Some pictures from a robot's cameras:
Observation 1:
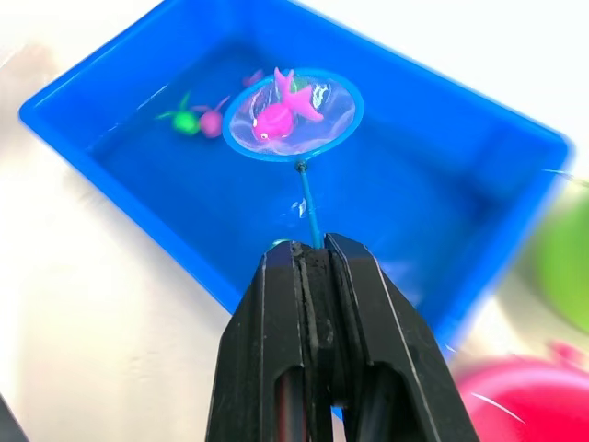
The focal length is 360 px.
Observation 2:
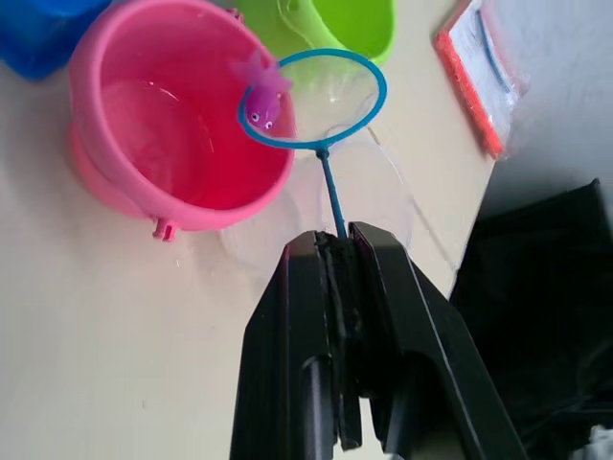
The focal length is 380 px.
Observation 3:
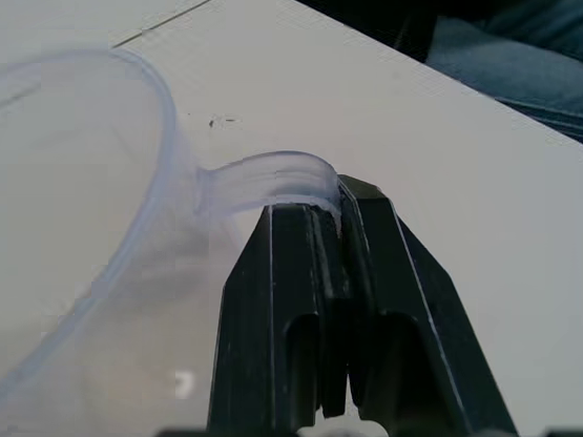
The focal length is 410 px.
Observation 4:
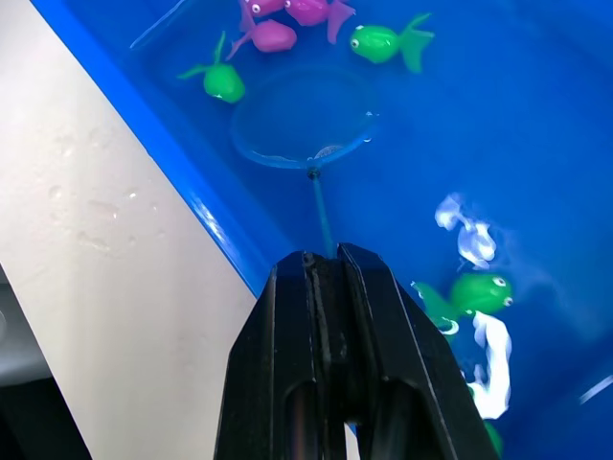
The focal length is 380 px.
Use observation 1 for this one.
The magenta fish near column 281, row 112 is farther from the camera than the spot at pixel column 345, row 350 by 13.7 cm.
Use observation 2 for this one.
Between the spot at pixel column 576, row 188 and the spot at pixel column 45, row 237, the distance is 98.9 cm.
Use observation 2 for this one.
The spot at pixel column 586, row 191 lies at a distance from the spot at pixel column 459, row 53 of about 46.4 cm.
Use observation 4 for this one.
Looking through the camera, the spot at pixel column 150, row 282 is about 21.6 cm away.
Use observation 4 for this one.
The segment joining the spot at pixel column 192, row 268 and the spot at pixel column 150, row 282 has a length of 2.8 cm.
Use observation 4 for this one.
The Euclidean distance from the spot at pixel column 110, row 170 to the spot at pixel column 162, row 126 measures 13.5 cm.
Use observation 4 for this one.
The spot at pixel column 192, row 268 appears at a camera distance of 21.1 cm.
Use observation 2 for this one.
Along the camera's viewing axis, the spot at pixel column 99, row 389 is 21.1 cm out.
